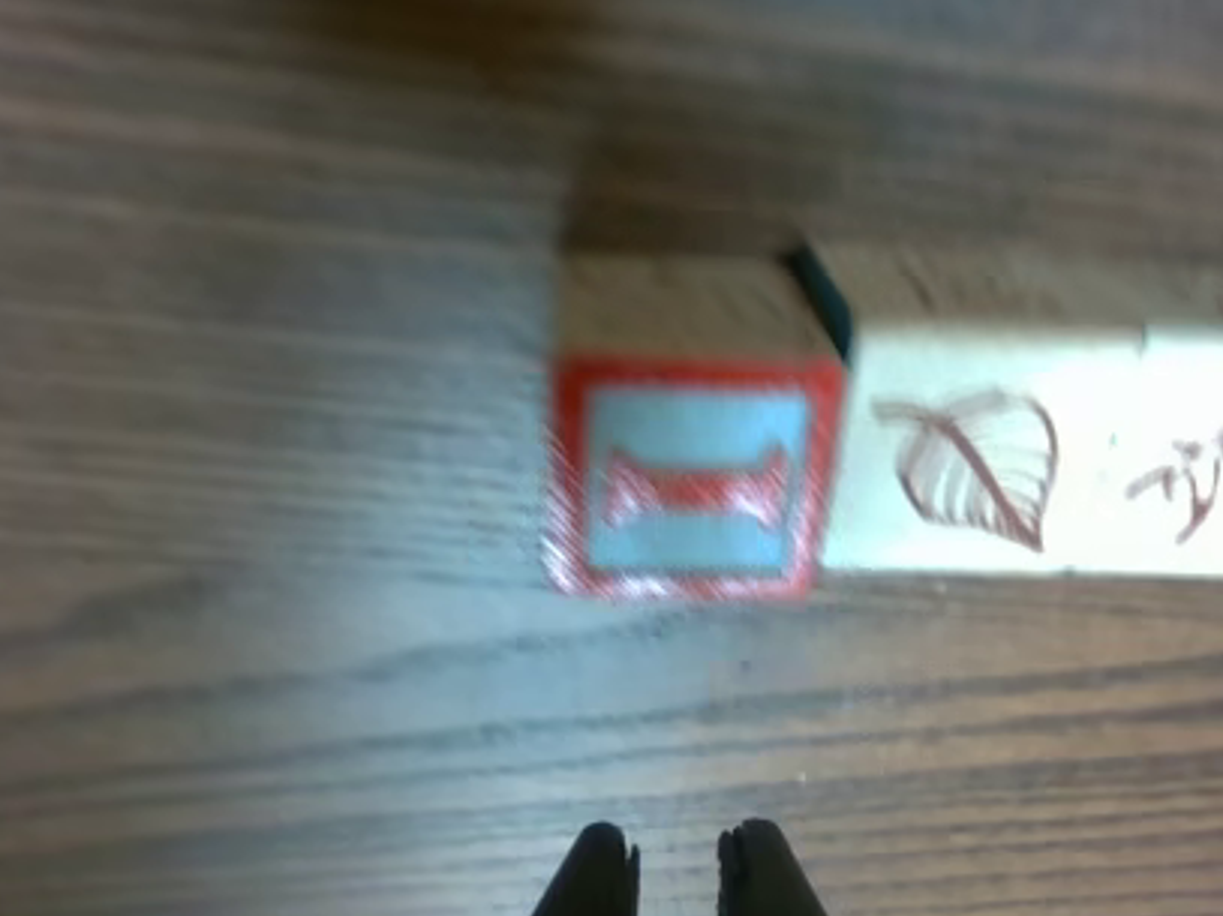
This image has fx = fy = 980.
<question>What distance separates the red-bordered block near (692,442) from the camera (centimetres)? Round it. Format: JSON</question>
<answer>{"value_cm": 10}</answer>
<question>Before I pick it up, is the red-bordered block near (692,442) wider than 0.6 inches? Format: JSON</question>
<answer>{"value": true}</answer>
